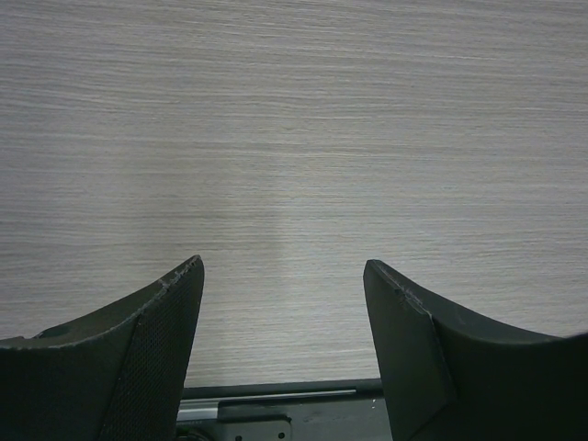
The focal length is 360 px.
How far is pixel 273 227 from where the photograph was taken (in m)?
0.347

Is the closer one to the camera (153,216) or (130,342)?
(130,342)

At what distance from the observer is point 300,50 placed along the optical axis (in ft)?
1.150

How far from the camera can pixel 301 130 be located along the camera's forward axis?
1.150ft

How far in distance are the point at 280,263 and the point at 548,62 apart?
361 mm

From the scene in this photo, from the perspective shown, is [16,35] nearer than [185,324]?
No

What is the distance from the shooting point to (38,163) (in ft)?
1.046

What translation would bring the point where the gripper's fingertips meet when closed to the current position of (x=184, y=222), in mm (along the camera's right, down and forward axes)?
(-100, -18, 187)

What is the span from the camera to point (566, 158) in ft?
1.277

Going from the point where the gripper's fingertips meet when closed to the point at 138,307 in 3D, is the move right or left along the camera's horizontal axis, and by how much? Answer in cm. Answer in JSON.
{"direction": "left", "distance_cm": 3.7}

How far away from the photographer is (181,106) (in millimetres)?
335

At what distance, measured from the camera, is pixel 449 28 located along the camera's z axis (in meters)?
0.371

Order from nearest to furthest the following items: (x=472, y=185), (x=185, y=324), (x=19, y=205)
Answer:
(x=185, y=324) < (x=19, y=205) < (x=472, y=185)

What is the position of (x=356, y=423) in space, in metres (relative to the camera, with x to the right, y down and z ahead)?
(0.062, 0.200, 0.357)

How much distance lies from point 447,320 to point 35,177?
362 millimetres

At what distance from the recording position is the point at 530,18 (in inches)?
15.08

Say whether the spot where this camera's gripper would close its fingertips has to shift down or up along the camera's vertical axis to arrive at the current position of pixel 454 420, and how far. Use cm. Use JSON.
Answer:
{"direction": "down", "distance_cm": 2.3}

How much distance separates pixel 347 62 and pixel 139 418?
1.157 ft

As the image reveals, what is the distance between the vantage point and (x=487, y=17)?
37.6 centimetres

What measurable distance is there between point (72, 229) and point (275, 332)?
8.23 inches

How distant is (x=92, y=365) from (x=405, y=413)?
0.266ft

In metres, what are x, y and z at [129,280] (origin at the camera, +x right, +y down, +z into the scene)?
(-0.152, 0.053, 0.329)

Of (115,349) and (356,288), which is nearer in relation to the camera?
(115,349)

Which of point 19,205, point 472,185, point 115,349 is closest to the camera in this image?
point 115,349

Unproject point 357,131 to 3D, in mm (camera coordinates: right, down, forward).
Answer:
(63, -90, 358)

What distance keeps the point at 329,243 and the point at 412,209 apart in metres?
0.092

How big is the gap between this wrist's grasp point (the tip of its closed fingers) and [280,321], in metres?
0.213
